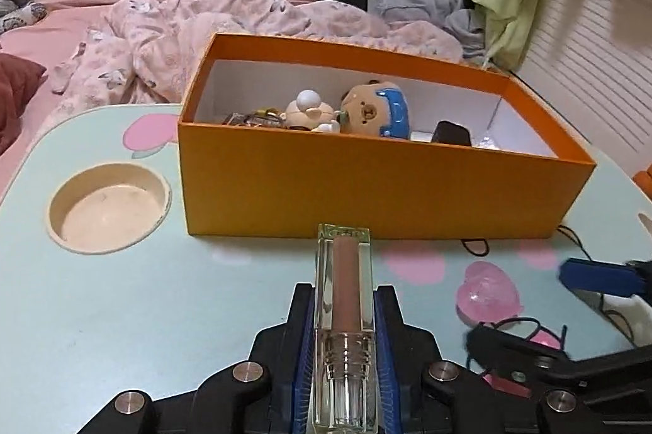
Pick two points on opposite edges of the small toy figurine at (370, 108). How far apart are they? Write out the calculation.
Physical size ~ 4.7 cm
Edges: (342, 106), (408, 111)
Apparent size = sqrt((408 - 342)**2 + (111 - 106)**2) = 66 px
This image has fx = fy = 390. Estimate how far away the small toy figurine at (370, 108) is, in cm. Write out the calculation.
Depth = focal length * physical size / apparent size = 390 * 4.7 / 66 = 27.8 cm
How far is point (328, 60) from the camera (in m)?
0.267
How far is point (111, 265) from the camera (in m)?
0.168
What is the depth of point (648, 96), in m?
0.640
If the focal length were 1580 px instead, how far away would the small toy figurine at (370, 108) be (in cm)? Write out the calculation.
Depth = focal length * physical size / apparent size = 1580 * 4.7 / 66 = 112.5 cm
